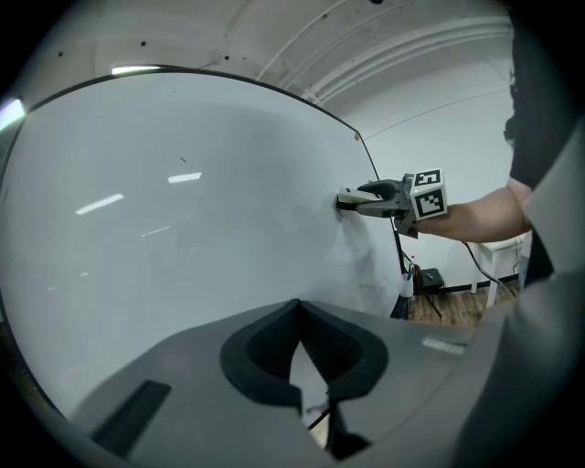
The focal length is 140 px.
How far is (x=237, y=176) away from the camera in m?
0.196

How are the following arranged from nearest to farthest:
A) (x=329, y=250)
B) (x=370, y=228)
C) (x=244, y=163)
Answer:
(x=244, y=163)
(x=329, y=250)
(x=370, y=228)

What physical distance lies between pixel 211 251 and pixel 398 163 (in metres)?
1.989

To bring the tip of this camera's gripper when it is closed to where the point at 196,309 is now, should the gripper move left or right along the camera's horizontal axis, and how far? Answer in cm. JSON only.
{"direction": "left", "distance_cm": 12.7}

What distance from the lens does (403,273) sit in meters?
0.641

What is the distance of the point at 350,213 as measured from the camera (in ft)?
1.241

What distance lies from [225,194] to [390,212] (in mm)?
317

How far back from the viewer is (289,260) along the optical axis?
0.743 feet

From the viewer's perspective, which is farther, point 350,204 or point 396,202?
point 350,204

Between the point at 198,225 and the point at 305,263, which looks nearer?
the point at 198,225

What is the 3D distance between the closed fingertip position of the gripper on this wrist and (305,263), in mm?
137

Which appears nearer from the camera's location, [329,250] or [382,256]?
[329,250]

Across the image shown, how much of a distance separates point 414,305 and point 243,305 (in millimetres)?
2043

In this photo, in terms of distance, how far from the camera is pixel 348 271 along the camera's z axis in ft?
1.065

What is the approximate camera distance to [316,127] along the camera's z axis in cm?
36.8

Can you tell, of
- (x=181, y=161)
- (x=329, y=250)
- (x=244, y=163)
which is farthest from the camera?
(x=329, y=250)

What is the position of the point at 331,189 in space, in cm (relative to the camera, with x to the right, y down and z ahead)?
(9.5, -11.1, 34.1)

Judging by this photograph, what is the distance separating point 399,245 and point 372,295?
1.451ft

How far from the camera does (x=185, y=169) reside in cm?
15.0

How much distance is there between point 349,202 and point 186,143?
0.332 metres

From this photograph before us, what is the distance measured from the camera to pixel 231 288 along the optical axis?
0.165 metres

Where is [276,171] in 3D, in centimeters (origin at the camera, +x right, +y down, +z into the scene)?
(-3.4, -11.4, 24.4)

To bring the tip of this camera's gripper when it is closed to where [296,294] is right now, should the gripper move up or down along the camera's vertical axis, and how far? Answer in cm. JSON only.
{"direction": "down", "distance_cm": 5.3}

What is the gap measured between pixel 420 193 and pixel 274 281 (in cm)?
30.7

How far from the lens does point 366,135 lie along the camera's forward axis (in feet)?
4.871

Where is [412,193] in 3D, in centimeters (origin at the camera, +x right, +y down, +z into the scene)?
(22.4, -7.5, 21.0)

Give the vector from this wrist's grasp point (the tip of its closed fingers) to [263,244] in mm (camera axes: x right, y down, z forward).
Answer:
(-54, -35, 95)
